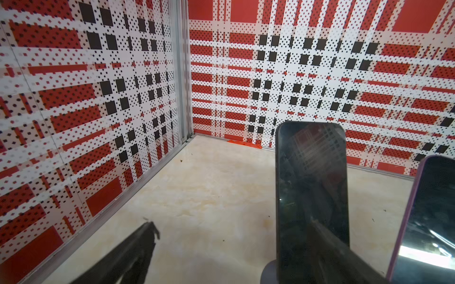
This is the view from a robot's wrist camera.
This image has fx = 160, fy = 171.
Input: The gripper is over the purple-edged phone @ (411, 263) and must go to the black phone @ (310, 144). Which way across the image should it move, right or left?
Output: Left
Input: Pick the item nearer the photo's left edge: the purple-edged phone @ (411, 263) or the black phone @ (310, 144)?
Output: The black phone
Input: Discarding the one that sits lower in the picture, which of the purple-edged phone @ (411, 263) or the black phone @ (310, 144) is kept?
Output: The black phone
Input: Sliding a ruler held flat across the picture from its bottom edge upward, which of the black phone @ (310, 144) or the purple-edged phone @ (411, 263) does the ruler reach first?
Output: The purple-edged phone
